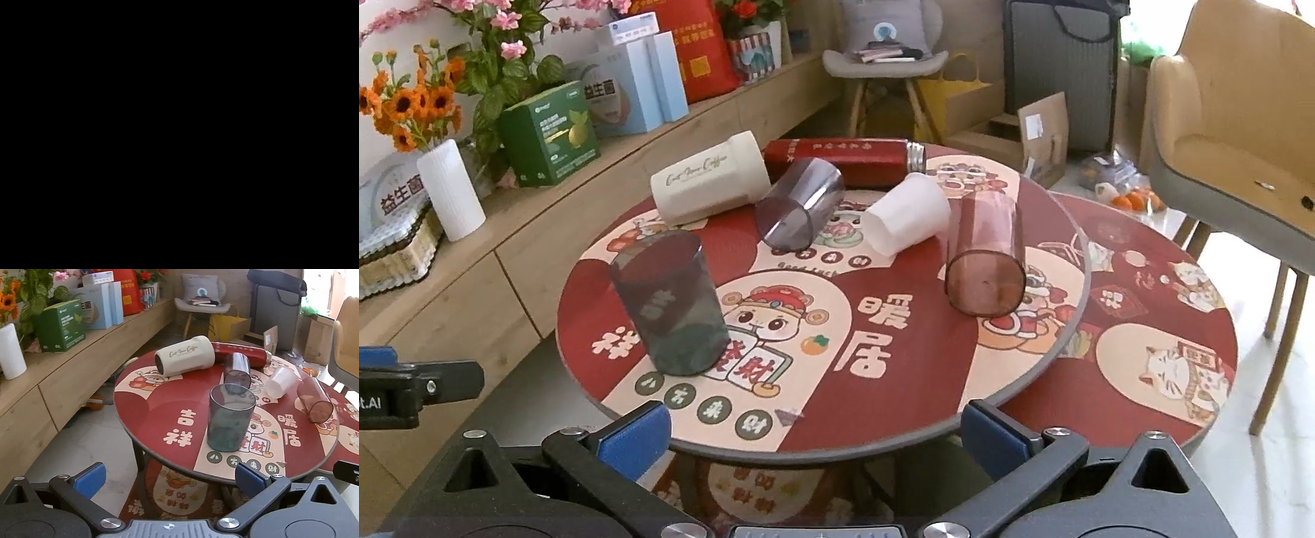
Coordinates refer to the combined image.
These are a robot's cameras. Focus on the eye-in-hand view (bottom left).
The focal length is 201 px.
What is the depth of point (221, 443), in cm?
29.8
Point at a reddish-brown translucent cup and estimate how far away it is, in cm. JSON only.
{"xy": [314, 401], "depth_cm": 32.7}
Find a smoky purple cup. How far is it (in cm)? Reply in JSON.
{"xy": [237, 371], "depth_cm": 39.8}
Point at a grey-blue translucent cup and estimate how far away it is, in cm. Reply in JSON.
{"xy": [229, 418], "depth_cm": 26.3}
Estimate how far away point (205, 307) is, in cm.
138.2
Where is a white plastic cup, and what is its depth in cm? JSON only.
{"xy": [280, 382], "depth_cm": 38.9}
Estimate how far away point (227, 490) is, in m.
0.678
